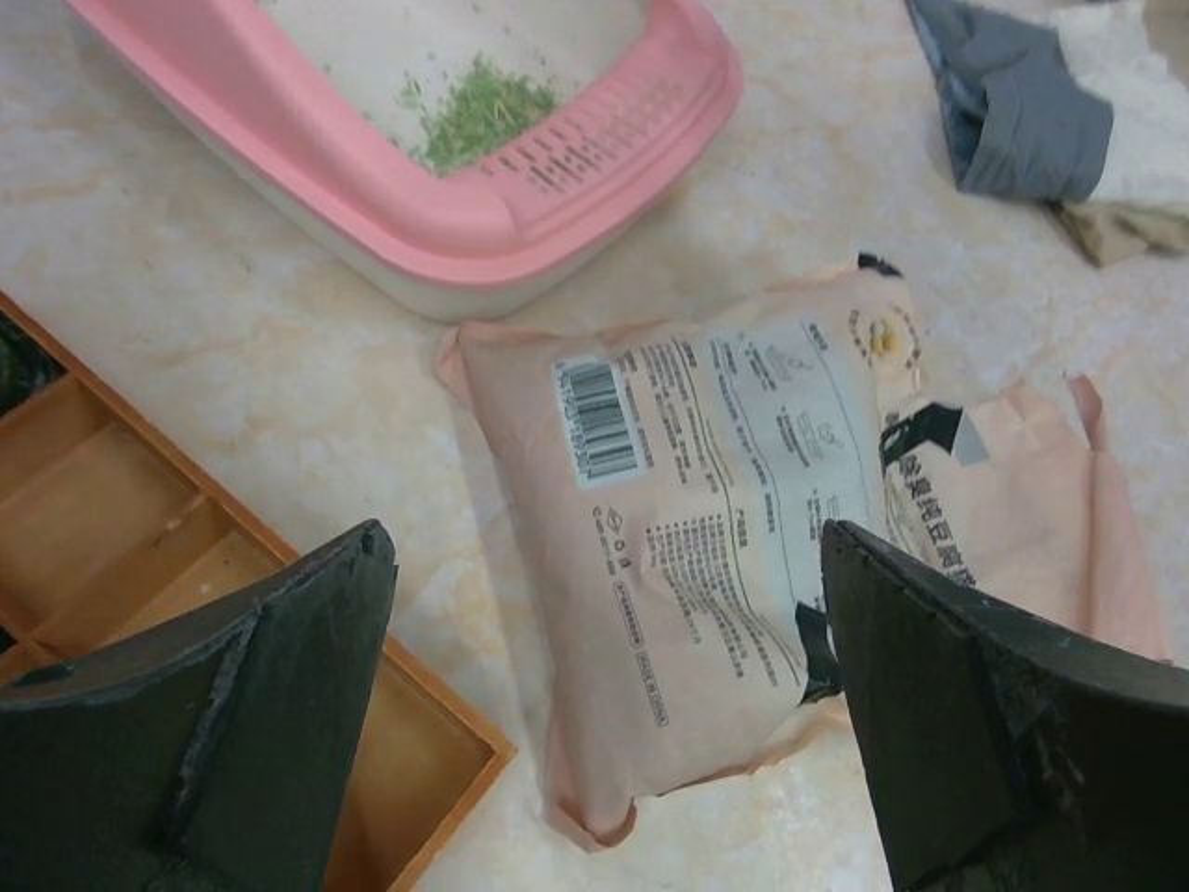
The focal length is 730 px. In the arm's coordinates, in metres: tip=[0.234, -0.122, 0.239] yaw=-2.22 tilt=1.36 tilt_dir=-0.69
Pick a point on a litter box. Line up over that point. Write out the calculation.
Litter box: at (290, 88)
Going straight down, the gripper lands at: (525, 705)
Error right in the image ≈ -0.129 m
Error up in the image ≈ 0.236 m
Image right, in the arm's axes = (cos(yaw), sin(yaw)) = (cos(-2.22), sin(-2.22)) = (-0.605, -0.797)
Image up, in the arm's axes = (-sin(yaw), cos(yaw)) = (0.797, -0.605)
Move = error right * image right + error up * image up = -0.129 * (-0.605, -0.797) + 0.236 * (0.797, -0.605) = (0.266, -0.040) m
Target = tip + move = (0.234, -0.122) + (0.266, -0.040) = (0.500, -0.162) m
Distance to move = sqrt(0.266^2 + (-0.040)^2) = 0.269 m
Lined up before moving (within 0.02 m)? 0.269 >= 0.02, so no
